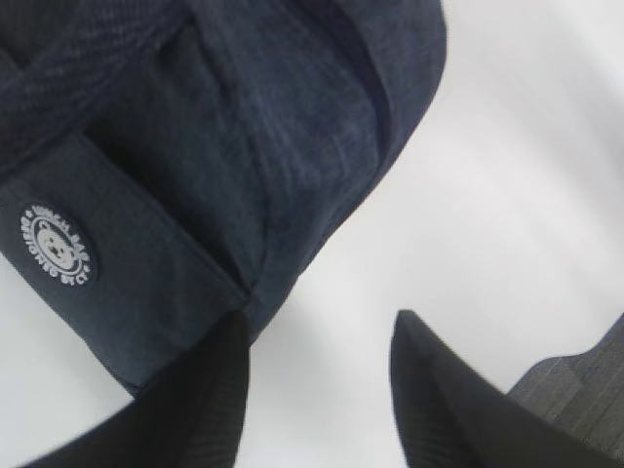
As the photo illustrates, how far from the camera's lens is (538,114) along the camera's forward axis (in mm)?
417

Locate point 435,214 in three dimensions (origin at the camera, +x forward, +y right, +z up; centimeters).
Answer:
(35.5, 9.1, 0.2)

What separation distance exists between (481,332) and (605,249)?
149 millimetres

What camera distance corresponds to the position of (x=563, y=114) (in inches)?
16.82

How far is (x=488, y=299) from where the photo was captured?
1.152 feet

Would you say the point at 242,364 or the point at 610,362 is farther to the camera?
the point at 610,362

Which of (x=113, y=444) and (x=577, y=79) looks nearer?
(x=113, y=444)

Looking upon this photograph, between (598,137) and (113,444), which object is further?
(598,137)

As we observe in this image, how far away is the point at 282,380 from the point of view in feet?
0.942

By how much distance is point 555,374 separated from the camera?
353 millimetres

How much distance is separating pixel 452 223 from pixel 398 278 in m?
0.065

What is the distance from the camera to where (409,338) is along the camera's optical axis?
101 millimetres

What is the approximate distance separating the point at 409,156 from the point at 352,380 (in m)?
0.167

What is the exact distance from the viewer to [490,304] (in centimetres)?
35.1

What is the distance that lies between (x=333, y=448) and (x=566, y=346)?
0.651 feet

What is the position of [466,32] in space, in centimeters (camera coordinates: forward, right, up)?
(41.4, 13.2, 15.9)

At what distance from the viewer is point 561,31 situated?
0.455 m

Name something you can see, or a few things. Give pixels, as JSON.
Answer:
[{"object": "round white logo", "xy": [58, 246]}]
